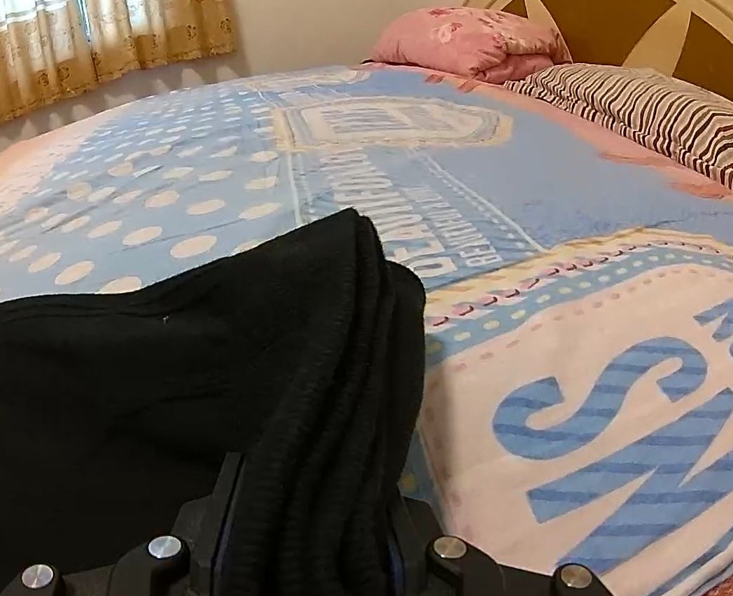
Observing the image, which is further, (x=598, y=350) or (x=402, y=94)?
(x=402, y=94)

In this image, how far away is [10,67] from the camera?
4.657 ft

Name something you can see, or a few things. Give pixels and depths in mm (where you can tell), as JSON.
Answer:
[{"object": "pillows", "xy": [662, 131]}, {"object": "pants", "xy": [102, 376], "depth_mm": 135}]

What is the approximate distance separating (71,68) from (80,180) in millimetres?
1888

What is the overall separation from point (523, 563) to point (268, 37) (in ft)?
7.720

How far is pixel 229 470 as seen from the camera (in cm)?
8.9

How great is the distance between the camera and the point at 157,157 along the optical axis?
0.470m

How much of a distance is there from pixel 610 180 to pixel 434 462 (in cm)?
32.5

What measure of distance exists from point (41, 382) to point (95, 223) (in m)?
0.243

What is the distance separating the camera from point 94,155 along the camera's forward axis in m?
0.569

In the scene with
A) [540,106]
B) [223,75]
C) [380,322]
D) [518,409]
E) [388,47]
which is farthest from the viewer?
[223,75]

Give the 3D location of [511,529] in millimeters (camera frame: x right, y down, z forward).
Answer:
(47, 68, 113)

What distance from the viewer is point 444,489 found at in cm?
12.9

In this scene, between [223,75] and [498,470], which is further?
[223,75]

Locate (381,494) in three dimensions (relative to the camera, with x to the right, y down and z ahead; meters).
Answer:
(0.004, 0.044, 0.091)

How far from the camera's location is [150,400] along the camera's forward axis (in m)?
0.132

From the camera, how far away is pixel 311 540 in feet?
0.257

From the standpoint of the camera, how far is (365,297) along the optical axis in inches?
5.06
